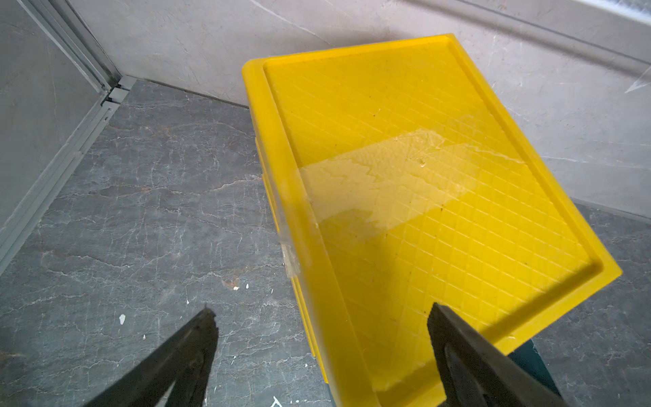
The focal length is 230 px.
Input: Say how far pixel [537, 366] is from pixel [108, 210]. Use inches. Digits only.
Output: 20.2
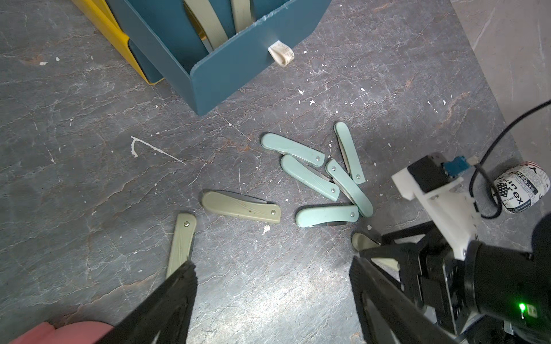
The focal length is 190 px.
Input: Say how far pixel [458, 86] is from pixel [66, 278]. Use inches. Digits only.
Output: 28.0
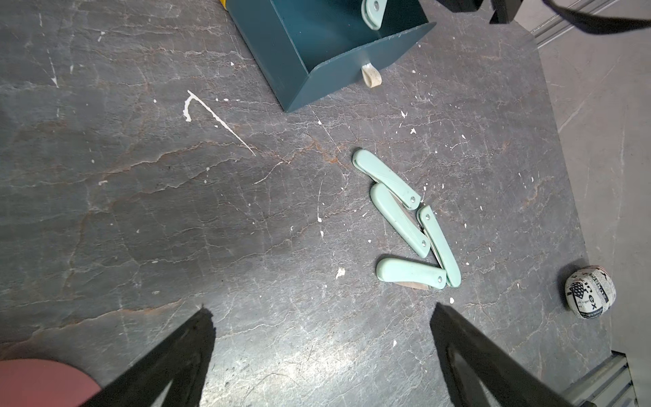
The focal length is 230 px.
Input: Say how far pixel [439, 194] is from pixel [442, 37]. Use inches. Digits only.
Output: 10.2
